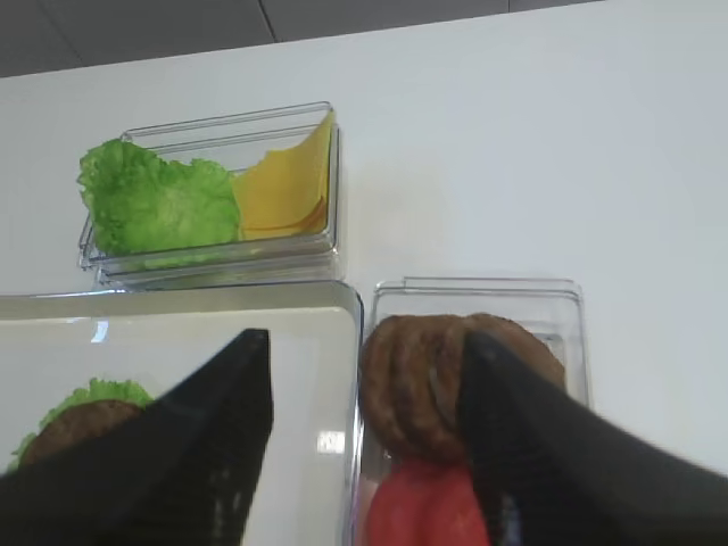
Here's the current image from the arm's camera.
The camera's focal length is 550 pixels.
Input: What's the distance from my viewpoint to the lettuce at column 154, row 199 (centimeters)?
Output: 47.6
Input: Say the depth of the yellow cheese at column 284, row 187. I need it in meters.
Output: 0.455
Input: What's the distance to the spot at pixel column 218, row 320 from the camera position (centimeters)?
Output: 44.7
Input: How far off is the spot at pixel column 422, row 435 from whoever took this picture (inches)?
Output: 12.5
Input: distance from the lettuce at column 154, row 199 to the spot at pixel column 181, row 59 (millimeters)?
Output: 256
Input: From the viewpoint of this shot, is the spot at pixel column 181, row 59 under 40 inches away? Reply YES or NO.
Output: YES
